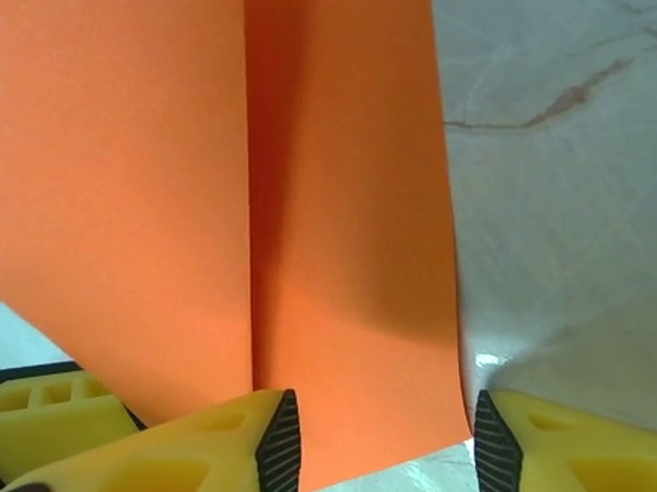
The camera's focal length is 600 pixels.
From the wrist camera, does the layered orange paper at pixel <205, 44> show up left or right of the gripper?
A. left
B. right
A.

